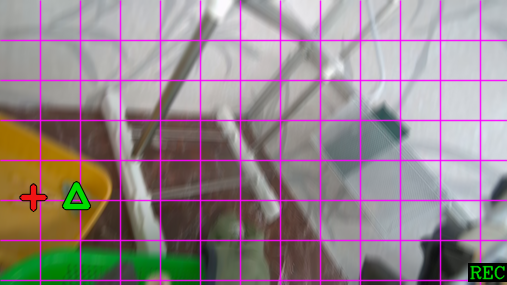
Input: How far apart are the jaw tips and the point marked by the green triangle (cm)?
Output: 43.1
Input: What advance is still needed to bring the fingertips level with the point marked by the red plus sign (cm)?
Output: 23.1
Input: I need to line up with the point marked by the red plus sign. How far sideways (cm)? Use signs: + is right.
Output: -34.3
